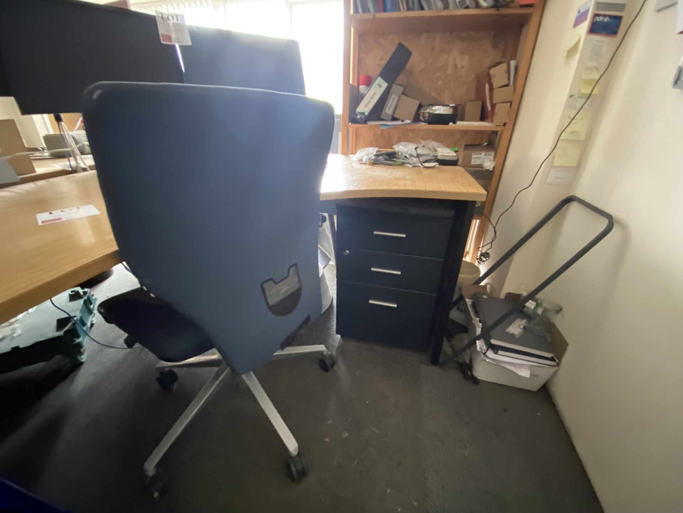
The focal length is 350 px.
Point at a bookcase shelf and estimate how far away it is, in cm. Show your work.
Pixel: (441, 21)
Opposite edges: (351, 24), (530, 17)
Size in the image = sqrt((530 - 351)**2 + (24 - 17)**2) = 179 px
Actual size ~ 86.8 cm
Depth = focal length * actual size / size in the image = 350 * 86.8 / 179 = 169.7 cm
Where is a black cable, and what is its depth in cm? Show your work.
Pixel: (85, 330)
Opposite edges: (50, 301), (132, 348)
Size in the image = sqrt((132 - 50)**2 + (348 - 301)**2) = 95 px
Actual size ~ 39.9 cm
Depth = focal length * actual size / size in the image = 350 * 39.9 / 95 = 147.0 cm
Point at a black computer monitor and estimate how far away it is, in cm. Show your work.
Pixel: (243, 61)
Opposite edges: (180, 51), (302, 70)
Size in the image = sqrt((302 - 180)**2 + (70 - 51)**2) = 123 px
Actual size ~ 45.0 cm
Depth = focal length * actual size / size in the image = 350 * 45.0 / 123 = 128.0 cm
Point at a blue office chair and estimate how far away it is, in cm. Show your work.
Pixel: (212, 226)
Opposite edges: (195, 86), (294, 479)
Size in the image = sqrt((294 - 195)**2 + (479 - 86)**2) = 405 px
Actual size ~ 89.4 cm
Depth = focal length * actual size / size in the image = 350 * 89.4 / 405 = 77.3 cm
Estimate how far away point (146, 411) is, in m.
1.31
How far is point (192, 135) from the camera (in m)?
0.65
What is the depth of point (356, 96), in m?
1.94
